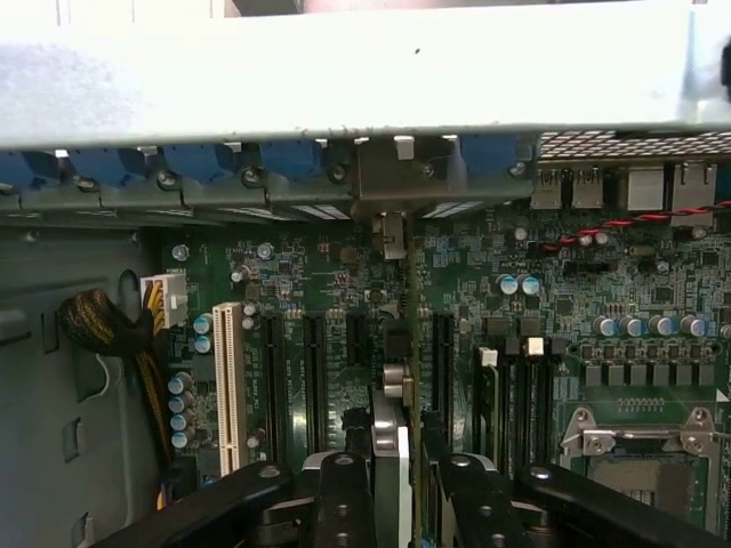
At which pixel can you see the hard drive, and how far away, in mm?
No hard drive in view, so I can't say.
Please tell me the depth of the green motherboard near column 641, row 285 as seen from the camera. Answer in a sentence.
The green motherboard near column 641, row 285 appears at a camera distance of 210 millimetres.
What's the z-distance of the point at column 511, row 371 from the camera? Answer in a sentence.
The point at column 511, row 371 appears at a camera distance of 213 millimetres.
How do the shiny square cpu socket and the point at column 656, row 125 compare, which is closer to the camera? Answer in a sentence.
When the shiny square cpu socket and the point at column 656, row 125 are compared by distance to the camera, the closer is the point at column 656, row 125.
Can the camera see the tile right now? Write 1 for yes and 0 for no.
0
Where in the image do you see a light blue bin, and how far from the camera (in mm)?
This image doesn't seem to have a light blue bin in it.
